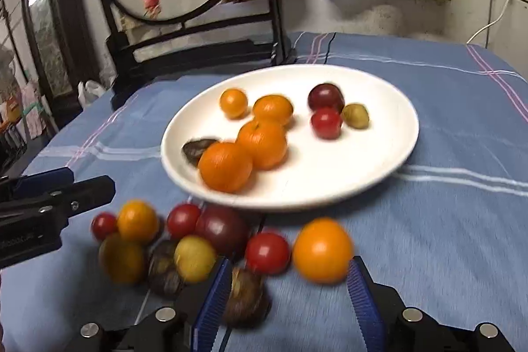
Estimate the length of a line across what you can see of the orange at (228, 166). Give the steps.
Real size: about 4.0 cm
Opposite edges: (199, 160), (251, 172)
Apparent size = sqrt((251 - 199)^2 + (172 - 160)^2) = 53 px
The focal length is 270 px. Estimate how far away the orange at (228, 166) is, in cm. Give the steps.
Distance from the camera = focal length * real size / apparent size = 270 * 4.0 / 53 = 20.4 cm
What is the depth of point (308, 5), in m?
0.87
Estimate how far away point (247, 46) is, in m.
0.39
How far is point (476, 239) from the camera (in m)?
0.16
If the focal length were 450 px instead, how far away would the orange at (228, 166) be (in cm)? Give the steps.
Distance from the camera = focal length * real size / apparent size = 450 * 4.0 / 53 = 34.0 cm
